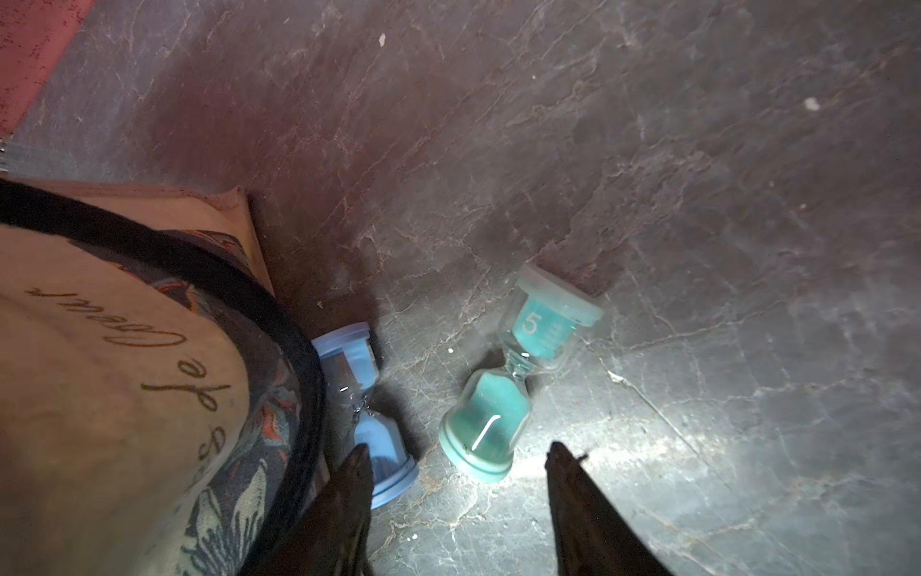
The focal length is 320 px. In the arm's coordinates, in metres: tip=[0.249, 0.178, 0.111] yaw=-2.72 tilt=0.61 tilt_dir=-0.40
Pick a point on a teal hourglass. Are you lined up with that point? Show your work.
Teal hourglass: pixel (513, 380)
Spot straight below the gripper: (530, 374)
Gap right in the picture: about -0.007 m
Gap up in the picture: about 0.000 m
Picture right, in the arm's axes = (cos(yaw), sin(yaw)) = (cos(-2.72), sin(-2.72)) = (-0.912, -0.409)
Picture up, in the arm's axes = (-sin(yaw), cos(yaw)) = (0.409, -0.912)
Move = gap right * picture right + gap up * picture up = -0.007 * (-0.912, -0.409) + 0.000 * (0.409, -0.912) = (0.006, 0.003) m
New position = tip + move = (0.249, 0.178) + (0.006, 0.003) = (0.255, 0.181) m
Distance to move = sqrt(0.006^2 + 0.003^2) = 0.007 m
Lined up (within 0.02 m)? 0.007 < 0.02, so yes
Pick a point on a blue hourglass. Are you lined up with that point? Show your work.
Blue hourglass: pixel (381, 444)
Spot straight below the gripper: (530, 374)
Gap right in the picture: about -0.088 m
Gap up in the picture: about -0.047 m
Picture right, in the arm's axes = (cos(yaw), sin(yaw)) = (cos(-2.72), sin(-2.72)) = (-0.912, -0.409)
Picture up, in the arm's axes = (-sin(yaw), cos(yaw)) = (0.409, -0.912)
Move = gap right * picture right + gap up * picture up = -0.088 * (-0.912, -0.409) + (-0.047) * (0.409, -0.912) = (0.061, 0.079) m
New position = tip + move = (0.249, 0.178) + (0.061, 0.079) = (0.310, 0.257) m
Distance to move = sqrt(0.061^2 + 0.079^2) = 0.100 m
Lined up (within 0.02 m)? 0.100 >= 0.02, so no
